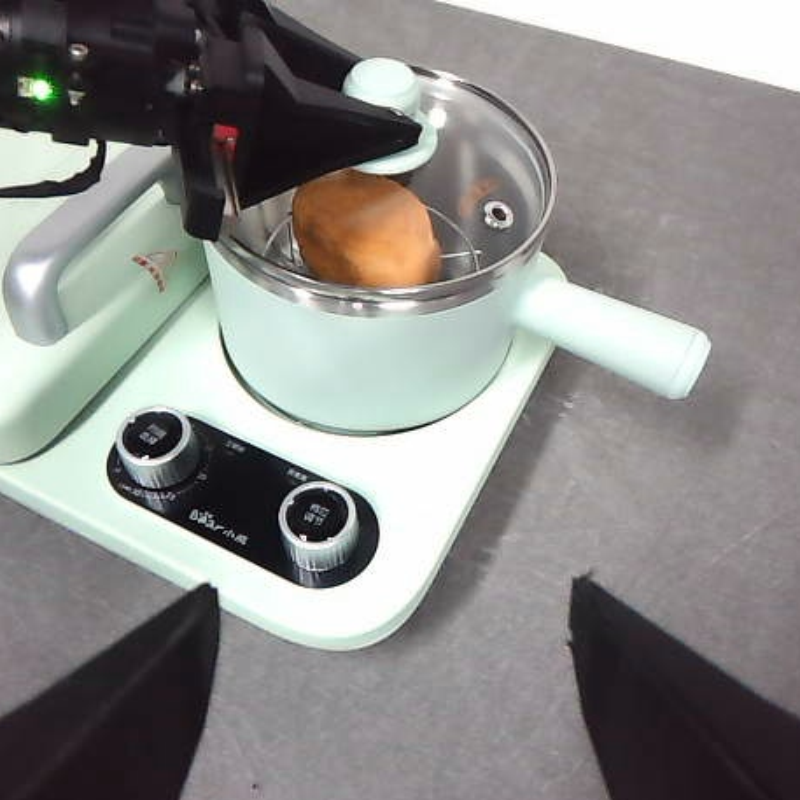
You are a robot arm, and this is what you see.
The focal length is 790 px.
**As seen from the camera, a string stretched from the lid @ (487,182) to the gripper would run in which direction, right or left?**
left

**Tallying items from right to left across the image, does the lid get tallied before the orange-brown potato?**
yes

